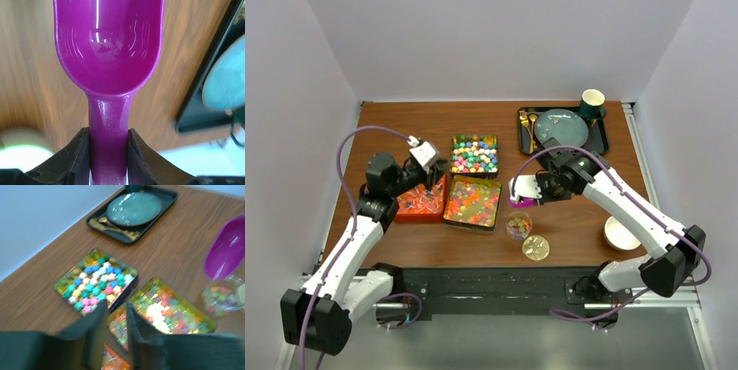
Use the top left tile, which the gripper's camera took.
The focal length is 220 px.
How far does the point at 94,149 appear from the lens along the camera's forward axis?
0.405ft

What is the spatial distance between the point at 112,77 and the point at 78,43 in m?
0.03

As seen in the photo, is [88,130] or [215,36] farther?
[215,36]

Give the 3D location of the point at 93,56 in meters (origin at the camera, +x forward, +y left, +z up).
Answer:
(0.124, 0.016, 0.020)

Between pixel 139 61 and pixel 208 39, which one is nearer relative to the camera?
pixel 139 61

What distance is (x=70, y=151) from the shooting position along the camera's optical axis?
0.10 meters

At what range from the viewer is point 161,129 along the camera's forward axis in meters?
0.52

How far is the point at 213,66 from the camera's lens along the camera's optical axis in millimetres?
393

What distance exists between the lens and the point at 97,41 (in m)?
0.12

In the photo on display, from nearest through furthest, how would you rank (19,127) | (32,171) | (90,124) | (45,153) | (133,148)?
(32,171) → (133,148) → (90,124) → (45,153) → (19,127)

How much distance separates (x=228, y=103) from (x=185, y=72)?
15.8 centimetres

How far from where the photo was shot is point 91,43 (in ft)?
0.41

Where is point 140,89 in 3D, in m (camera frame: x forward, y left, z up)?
(0.406, -0.033, 0.005)

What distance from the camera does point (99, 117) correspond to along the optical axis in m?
0.12

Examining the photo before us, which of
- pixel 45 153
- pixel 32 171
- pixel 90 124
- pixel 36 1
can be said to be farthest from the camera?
pixel 45 153

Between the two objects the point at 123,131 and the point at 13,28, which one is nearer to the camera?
the point at 123,131

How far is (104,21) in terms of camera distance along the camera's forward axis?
0.405 ft

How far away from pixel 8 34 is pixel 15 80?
0.07 meters

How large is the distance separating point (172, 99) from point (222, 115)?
19.3 centimetres

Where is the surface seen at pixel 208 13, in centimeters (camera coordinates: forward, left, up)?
(35.0, -13.1, 11.9)

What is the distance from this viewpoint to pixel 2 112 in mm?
330

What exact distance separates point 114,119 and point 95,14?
5.7cm

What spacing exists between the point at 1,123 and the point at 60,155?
30.2 centimetres
